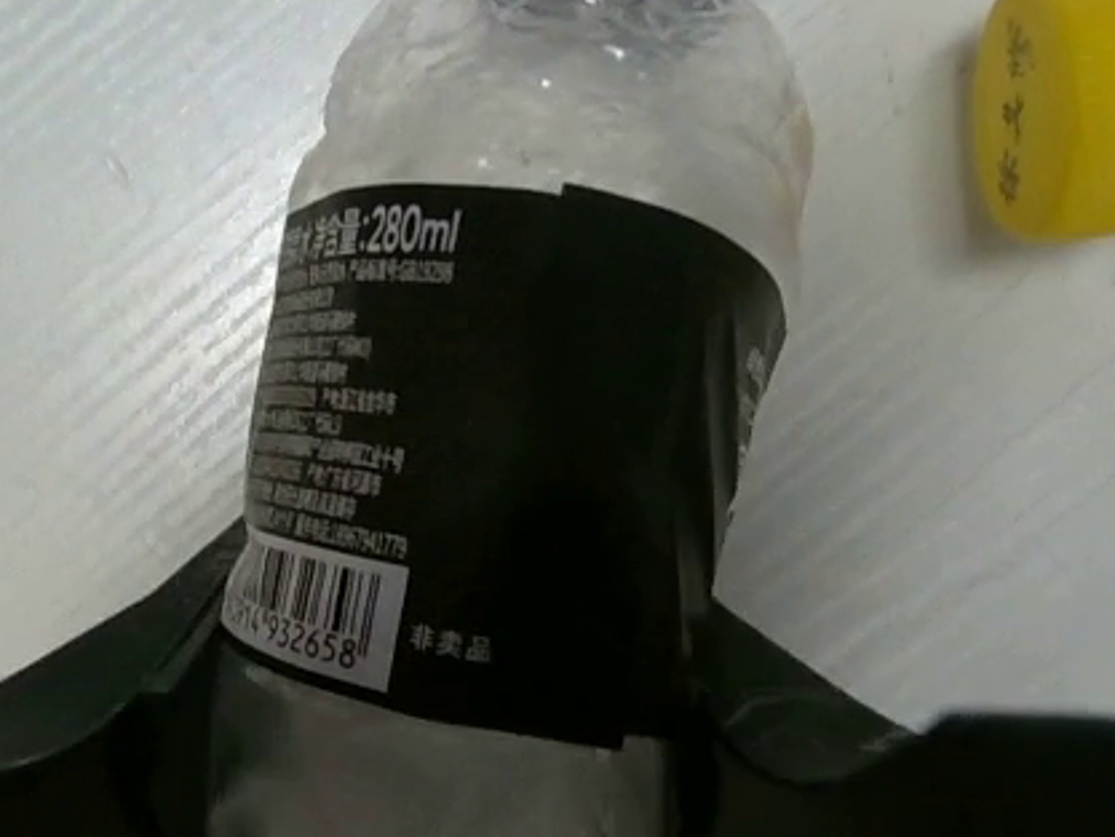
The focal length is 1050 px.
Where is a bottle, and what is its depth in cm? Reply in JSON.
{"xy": [538, 255], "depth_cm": 8.7}
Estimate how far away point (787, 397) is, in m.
0.150
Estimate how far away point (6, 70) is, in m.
0.145
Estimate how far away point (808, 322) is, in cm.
14.9
